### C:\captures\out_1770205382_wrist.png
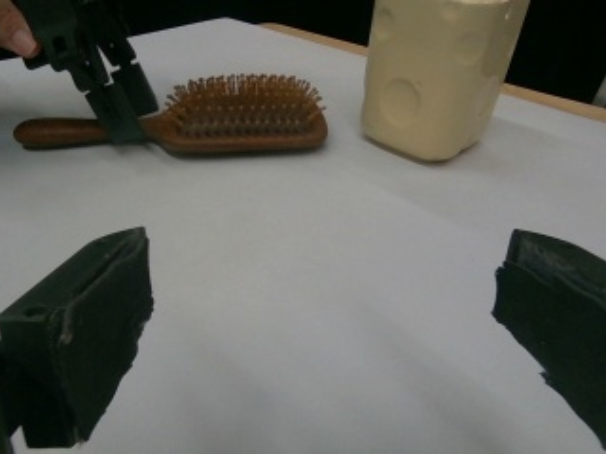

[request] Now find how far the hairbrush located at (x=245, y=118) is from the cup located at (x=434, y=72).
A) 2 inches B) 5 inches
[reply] B
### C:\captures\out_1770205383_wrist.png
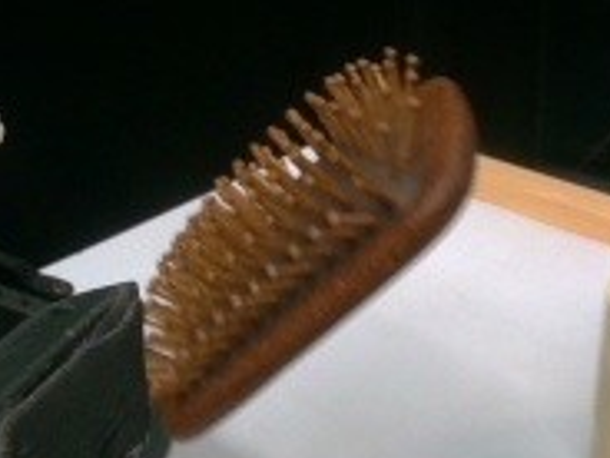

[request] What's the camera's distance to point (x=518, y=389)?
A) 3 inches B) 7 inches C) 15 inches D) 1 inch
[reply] C
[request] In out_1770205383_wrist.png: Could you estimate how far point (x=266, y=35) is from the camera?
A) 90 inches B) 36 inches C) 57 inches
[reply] C
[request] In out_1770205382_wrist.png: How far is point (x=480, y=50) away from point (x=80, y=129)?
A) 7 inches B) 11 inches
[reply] B
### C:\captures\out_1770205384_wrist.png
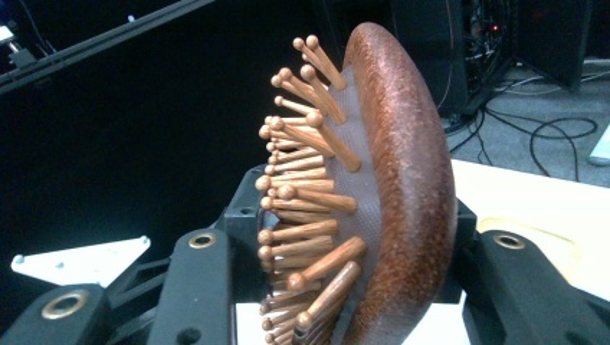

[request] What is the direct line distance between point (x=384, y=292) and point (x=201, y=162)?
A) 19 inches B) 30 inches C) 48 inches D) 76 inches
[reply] C
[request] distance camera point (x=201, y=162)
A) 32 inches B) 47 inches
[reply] B
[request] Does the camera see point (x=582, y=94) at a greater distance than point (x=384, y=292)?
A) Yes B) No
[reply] A
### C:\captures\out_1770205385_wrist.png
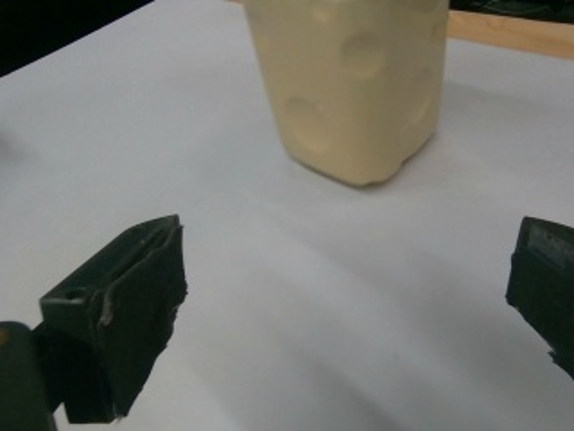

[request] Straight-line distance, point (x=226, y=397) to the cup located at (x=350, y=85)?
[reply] 6 inches.
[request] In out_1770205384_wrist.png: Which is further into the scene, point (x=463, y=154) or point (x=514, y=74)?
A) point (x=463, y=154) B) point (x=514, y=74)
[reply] B
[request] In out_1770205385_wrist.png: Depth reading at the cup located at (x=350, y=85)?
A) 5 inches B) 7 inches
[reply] B
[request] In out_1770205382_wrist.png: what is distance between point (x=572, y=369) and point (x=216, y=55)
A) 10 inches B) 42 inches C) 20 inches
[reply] C
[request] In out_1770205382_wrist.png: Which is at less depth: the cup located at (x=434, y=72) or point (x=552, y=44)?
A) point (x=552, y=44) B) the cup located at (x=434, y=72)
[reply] B
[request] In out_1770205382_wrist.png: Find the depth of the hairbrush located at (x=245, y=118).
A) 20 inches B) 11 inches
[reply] B
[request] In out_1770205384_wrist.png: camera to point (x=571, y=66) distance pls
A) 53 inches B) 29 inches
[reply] A
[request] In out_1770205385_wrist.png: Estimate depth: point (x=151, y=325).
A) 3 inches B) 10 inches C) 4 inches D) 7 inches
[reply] A
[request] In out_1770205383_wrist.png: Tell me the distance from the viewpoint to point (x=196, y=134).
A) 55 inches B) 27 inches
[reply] A
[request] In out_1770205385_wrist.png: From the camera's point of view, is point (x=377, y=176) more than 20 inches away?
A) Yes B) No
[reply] B
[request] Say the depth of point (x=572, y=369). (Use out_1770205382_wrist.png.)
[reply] 3 inches.
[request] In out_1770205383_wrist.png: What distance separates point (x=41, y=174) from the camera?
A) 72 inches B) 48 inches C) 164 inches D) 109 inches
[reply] B
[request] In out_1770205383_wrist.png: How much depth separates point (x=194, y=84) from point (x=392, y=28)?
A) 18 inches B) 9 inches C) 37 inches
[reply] B
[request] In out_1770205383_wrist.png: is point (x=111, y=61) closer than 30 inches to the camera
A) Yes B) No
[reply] B
